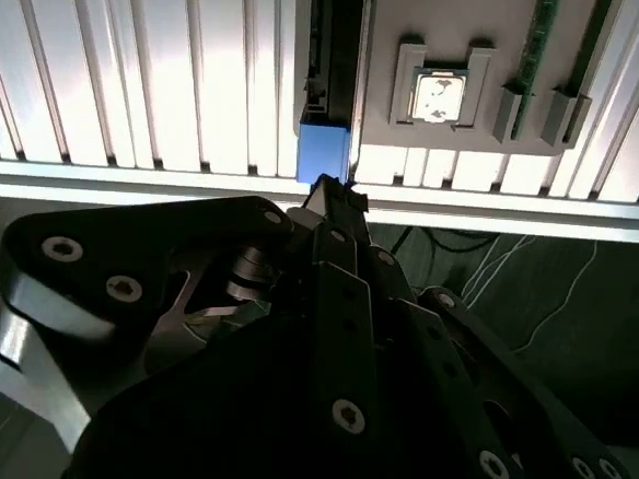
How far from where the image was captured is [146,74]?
31.8cm

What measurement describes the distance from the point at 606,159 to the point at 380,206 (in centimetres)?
17.7

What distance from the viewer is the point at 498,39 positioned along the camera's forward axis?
0.291 metres

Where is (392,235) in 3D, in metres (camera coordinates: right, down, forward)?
(0.221, -0.011, 1.331)

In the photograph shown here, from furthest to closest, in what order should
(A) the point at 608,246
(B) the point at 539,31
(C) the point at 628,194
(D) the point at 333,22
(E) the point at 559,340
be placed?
(E) the point at 559,340, (A) the point at 608,246, (C) the point at 628,194, (B) the point at 539,31, (D) the point at 333,22

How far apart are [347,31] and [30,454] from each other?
1.351 m

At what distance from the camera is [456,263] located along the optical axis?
1.382 m

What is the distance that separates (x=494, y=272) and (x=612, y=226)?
108.3 cm

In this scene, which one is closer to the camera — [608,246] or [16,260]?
[16,260]

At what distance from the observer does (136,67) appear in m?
0.314

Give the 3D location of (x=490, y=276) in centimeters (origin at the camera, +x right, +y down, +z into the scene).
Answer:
(55.0, 11.8, 140.5)

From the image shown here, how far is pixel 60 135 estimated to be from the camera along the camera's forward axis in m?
0.346

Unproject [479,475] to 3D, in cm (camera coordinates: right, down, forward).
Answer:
(2.4, 3.5, 6.4)

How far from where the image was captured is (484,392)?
10.3cm

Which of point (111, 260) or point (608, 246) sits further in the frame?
point (608, 246)

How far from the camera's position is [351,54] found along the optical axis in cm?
16.2

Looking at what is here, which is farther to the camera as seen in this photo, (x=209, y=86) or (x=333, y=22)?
(x=209, y=86)

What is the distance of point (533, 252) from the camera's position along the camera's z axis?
135.4 cm

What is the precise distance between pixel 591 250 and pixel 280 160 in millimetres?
1322

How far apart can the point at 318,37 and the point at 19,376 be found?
142 millimetres

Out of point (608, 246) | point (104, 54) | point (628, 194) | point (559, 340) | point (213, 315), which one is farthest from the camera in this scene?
point (559, 340)

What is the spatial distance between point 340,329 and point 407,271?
1352mm

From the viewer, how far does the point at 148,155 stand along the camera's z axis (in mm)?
350
